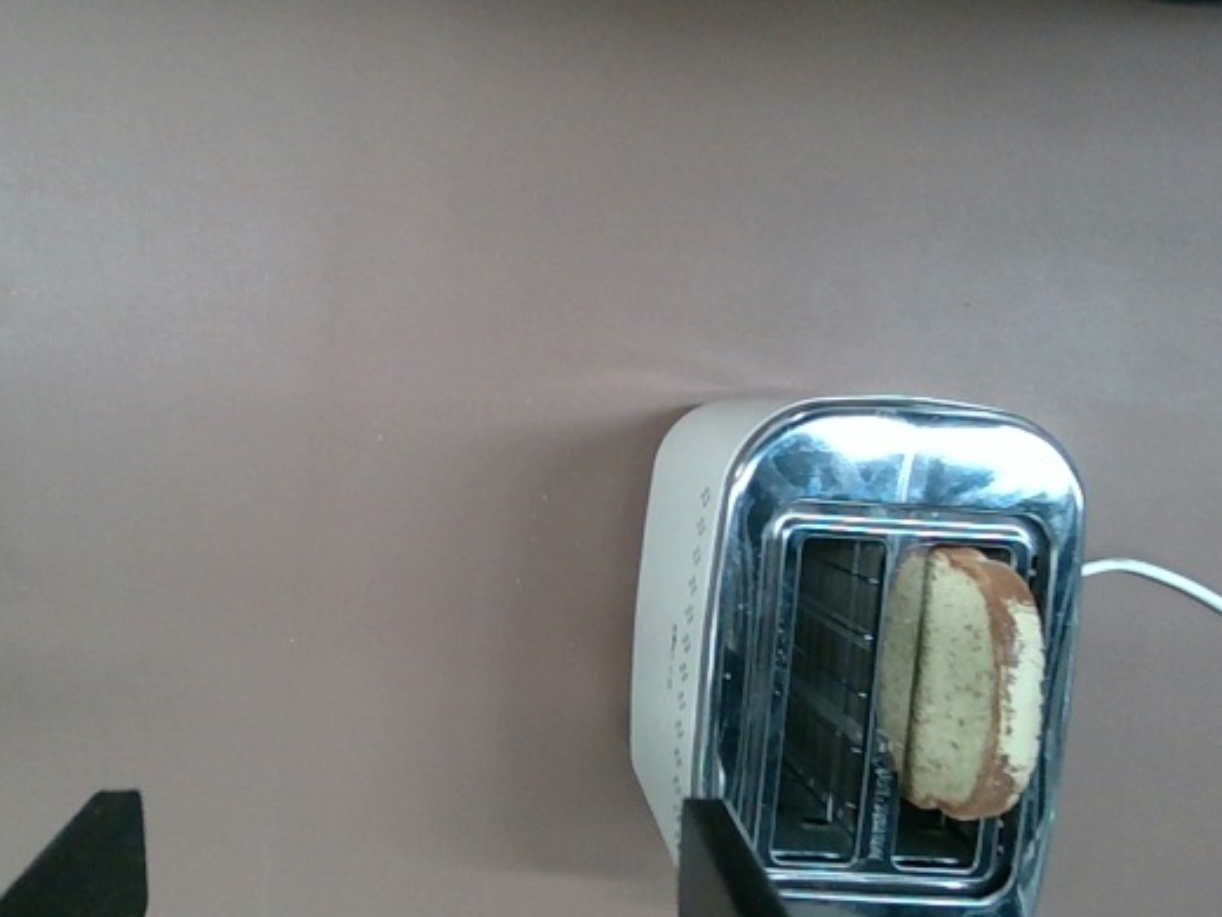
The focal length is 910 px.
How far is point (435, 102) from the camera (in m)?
0.524
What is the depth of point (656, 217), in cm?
53.2
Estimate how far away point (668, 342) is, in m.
0.538
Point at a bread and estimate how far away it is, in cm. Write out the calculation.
Location: (962, 636)
Opposite edges: (956, 816), (967, 548)
Span in pixels = √((967 − 956)² + (816 − 548)²) = 268 px
True span ≈ 10.4 cm
Distance = focal length × true span / span in pixels = 910 × 10.4 / 268 = 35.3 cm
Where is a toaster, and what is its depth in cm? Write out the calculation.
Location: (790, 511)
Opposite edges: (828, 906), (877, 398)
Span in pixels = √((877 − 828)² + (906 − 398)²) = 510 px
True span ≈ 21.3 cm
Distance = focal length × true span / span in pixels = 910 × 21.3 / 510 = 38.0 cm
